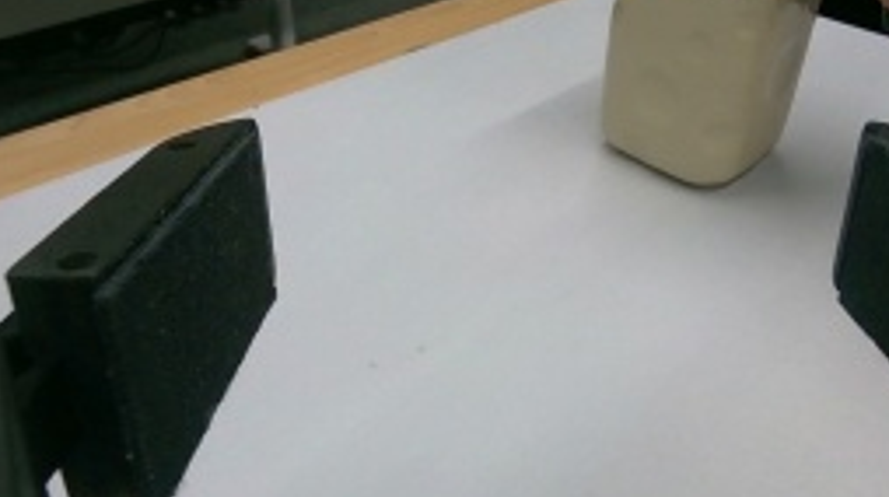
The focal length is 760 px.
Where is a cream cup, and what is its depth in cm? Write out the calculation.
Pixel: (701, 50)
Edges: (610, 31), (796, 80)
Size in pixels = sqrt((796 - 610)^2 + (80 - 31)^2) = 192 px
True size ≈ 9.3 cm
Distance from the camera = focal length * true size / size in pixels = 760 * 9.3 / 192 = 36.8 cm
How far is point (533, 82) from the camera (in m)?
0.484
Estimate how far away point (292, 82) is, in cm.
50.7
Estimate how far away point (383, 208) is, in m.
0.368
